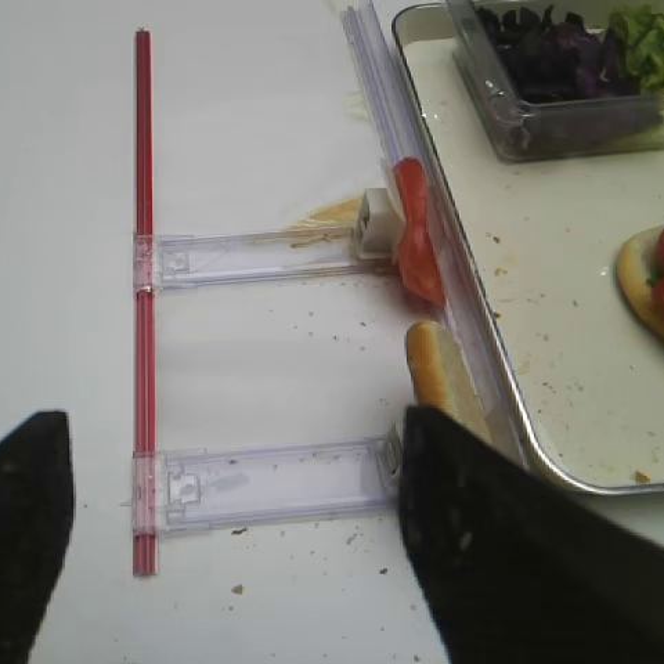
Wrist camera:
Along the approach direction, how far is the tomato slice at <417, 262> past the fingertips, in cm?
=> About 23.5cm, forward only.
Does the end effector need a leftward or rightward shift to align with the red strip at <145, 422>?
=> From what I can see, left.
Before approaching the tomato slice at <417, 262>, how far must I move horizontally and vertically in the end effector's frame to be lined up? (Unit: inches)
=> Move the gripper 3.9in to the right and 1.6in down.
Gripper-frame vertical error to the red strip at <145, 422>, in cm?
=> The up/down offset of the red strip at <145, 422> from the tool axis, in the tool frame, is 11.7cm down.
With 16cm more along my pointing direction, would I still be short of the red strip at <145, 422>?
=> Yes
